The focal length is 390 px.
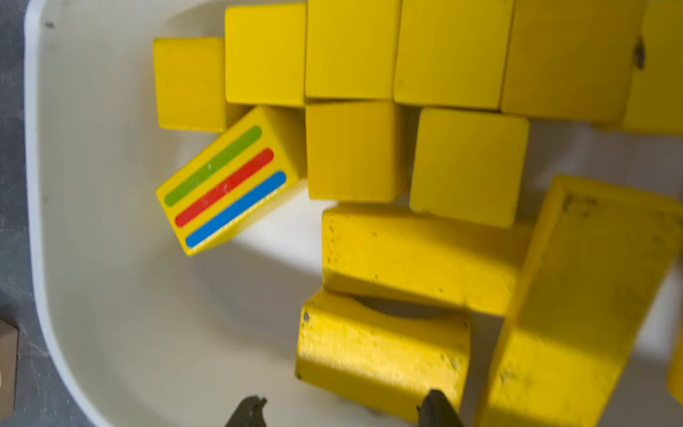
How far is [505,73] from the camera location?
0.112m

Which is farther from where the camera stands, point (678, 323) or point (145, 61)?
point (145, 61)

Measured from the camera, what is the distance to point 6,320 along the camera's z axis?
244mm

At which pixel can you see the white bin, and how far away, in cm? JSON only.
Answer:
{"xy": [41, 170], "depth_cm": 13.3}

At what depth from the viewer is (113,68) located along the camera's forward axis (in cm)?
14.5

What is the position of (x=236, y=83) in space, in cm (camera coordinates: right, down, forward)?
(-3.7, -4.2, 13.6)

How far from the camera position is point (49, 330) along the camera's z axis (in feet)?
0.437

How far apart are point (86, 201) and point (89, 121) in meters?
0.028

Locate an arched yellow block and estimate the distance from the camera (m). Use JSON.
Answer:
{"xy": [382, 351], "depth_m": 0.136}

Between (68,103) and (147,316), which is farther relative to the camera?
(147,316)

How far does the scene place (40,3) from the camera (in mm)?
117

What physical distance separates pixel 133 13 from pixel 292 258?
0.345 feet

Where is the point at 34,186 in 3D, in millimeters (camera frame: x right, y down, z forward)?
(-105, -9, 132)

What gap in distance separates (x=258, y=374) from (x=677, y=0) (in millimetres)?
173

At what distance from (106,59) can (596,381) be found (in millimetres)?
189

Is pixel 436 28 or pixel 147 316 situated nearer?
pixel 436 28

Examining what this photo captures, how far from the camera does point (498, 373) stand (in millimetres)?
125

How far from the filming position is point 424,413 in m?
0.095

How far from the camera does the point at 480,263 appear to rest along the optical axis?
134mm
